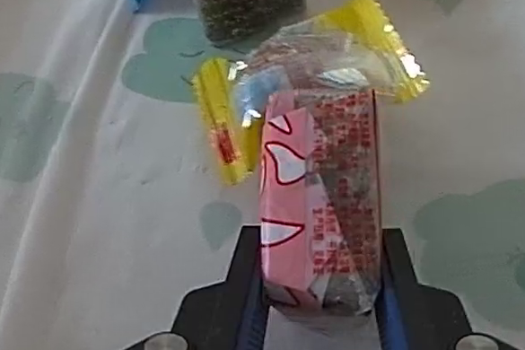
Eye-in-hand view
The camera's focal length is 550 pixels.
The pink snack pack — depth (mm)?
105 mm
Any idea how wide the pink snack pack is (mm)?
24 mm
